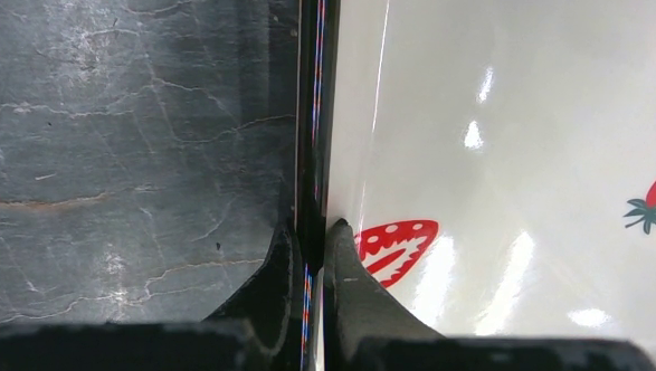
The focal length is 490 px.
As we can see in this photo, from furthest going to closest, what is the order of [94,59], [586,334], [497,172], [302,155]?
[586,334] → [497,172] → [302,155] → [94,59]

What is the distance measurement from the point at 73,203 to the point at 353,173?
8.0cm

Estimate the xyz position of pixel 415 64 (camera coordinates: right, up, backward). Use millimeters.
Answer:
(24, 34, -134)

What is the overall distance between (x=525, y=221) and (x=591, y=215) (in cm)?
2.8

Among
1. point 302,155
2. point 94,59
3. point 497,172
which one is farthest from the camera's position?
point 497,172

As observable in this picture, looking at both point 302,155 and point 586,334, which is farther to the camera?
point 586,334

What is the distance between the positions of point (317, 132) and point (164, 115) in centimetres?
4.1

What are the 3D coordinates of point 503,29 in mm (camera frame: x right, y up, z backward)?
(48, 43, -133)

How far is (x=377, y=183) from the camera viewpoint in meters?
0.152

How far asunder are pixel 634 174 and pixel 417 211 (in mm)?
84

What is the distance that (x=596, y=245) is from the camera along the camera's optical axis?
194mm

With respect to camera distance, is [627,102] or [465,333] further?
[465,333]

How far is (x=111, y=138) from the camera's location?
0.124 meters

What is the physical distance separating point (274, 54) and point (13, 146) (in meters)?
0.069

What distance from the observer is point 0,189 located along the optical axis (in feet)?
0.409

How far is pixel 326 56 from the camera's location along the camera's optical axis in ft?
0.413

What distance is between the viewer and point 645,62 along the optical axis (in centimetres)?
14.9

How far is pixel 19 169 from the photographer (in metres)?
0.123

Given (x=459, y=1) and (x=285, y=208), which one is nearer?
(x=459, y=1)

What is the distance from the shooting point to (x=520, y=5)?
130 mm

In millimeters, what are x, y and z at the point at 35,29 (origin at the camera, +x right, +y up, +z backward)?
(-65, 35, -106)

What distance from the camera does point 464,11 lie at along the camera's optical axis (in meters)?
0.128

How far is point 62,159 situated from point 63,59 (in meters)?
0.027
